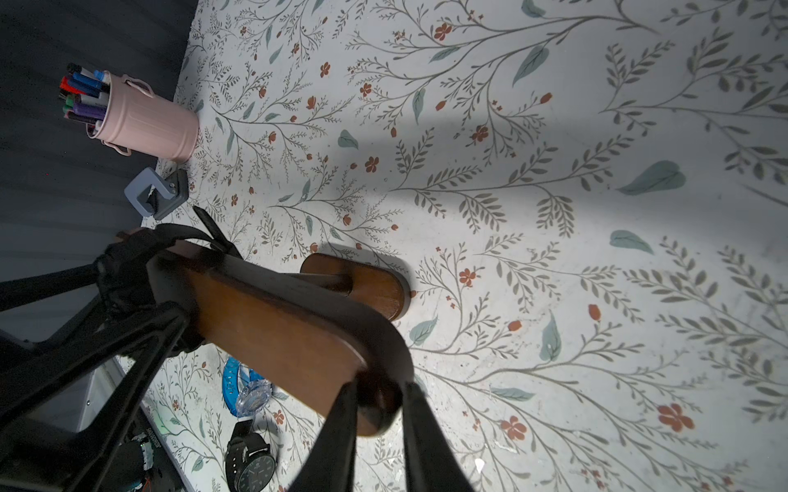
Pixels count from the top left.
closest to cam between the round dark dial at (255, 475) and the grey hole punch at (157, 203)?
round dark dial
